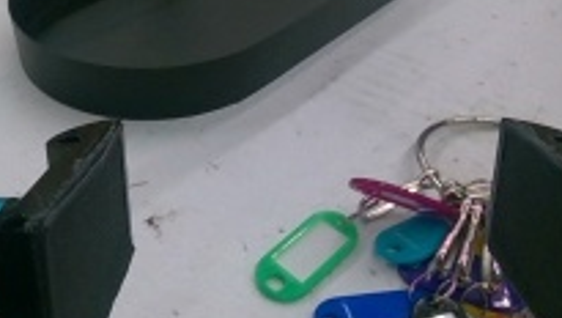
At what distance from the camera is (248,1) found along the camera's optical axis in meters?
0.379

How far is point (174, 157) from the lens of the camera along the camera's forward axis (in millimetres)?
268

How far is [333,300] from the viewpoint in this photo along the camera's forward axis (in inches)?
8.35

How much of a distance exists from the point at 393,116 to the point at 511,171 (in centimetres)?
18.7

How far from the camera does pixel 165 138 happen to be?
0.277 m

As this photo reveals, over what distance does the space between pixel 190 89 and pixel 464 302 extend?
15.1cm

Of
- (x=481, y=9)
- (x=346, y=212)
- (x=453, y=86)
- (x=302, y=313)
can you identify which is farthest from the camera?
(x=481, y=9)

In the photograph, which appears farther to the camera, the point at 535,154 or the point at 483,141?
the point at 483,141

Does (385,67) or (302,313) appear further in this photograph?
(385,67)

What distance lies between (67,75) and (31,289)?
22.1cm

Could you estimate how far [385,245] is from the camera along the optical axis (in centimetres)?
23.3

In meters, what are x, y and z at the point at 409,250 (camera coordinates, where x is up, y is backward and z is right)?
(-0.035, -0.229, 0.049)

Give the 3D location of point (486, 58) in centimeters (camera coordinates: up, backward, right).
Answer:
(5.8, -34.7, 11.8)

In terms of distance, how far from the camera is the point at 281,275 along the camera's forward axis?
0.222 meters

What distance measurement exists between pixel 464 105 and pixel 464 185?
2.60 inches

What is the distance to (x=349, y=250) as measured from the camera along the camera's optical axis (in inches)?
9.19

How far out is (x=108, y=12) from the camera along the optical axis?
14.04 inches

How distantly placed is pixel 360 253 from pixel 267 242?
0.120 feet

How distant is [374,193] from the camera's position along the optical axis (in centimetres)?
24.3

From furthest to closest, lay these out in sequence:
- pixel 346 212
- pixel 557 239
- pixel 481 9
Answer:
1. pixel 481 9
2. pixel 346 212
3. pixel 557 239

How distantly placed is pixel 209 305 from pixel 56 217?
14.4 centimetres

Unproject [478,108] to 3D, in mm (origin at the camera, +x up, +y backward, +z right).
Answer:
(26, -310, 101)

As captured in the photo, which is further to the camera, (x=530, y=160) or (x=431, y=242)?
(x=431, y=242)
